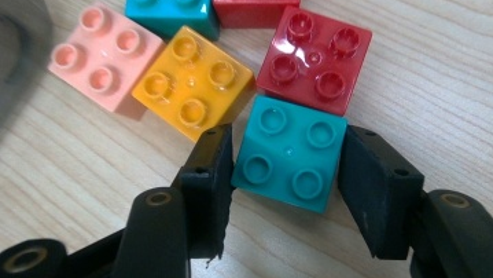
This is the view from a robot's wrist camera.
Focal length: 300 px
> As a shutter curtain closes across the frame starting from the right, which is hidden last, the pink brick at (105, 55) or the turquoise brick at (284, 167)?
The pink brick
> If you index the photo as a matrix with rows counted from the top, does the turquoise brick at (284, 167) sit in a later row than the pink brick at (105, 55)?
Yes
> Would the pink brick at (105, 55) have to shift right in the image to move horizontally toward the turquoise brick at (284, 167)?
Yes
